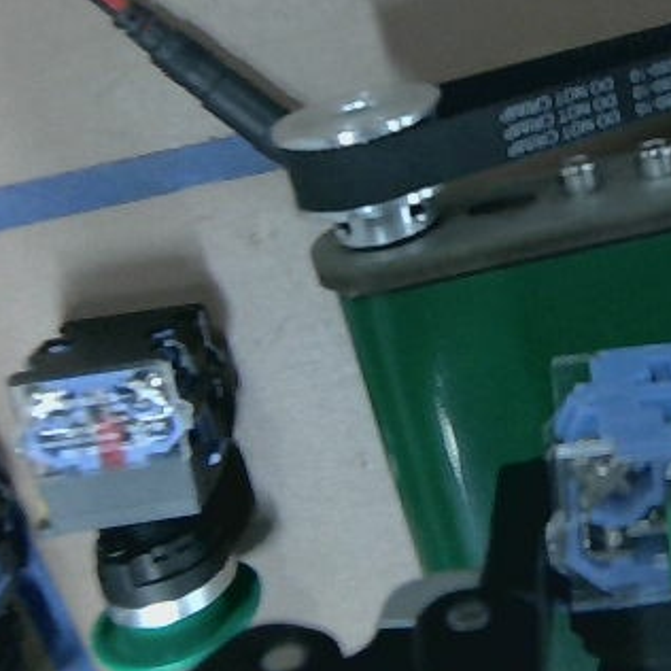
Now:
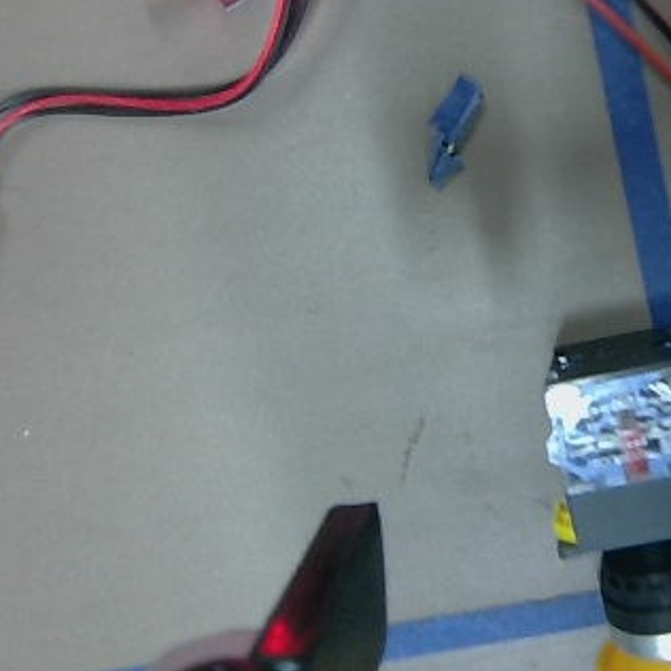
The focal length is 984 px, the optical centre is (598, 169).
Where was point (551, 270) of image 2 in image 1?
out of view
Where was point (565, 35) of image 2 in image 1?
out of view
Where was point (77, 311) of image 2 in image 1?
out of view
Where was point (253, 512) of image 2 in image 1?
out of view
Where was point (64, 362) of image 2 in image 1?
out of view
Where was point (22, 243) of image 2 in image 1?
out of view
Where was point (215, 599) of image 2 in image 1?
out of view
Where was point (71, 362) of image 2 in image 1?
out of view
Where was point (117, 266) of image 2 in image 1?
out of view
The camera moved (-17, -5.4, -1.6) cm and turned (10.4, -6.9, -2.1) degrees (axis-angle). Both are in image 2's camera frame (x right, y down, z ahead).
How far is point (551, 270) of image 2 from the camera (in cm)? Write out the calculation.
Same point in image 1: out of view, so can't triangulate
Depth ~ 23.8 cm
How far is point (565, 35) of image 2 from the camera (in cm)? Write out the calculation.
Same point in image 1: out of view, so can't triangulate
Depth ~ 22.9 cm
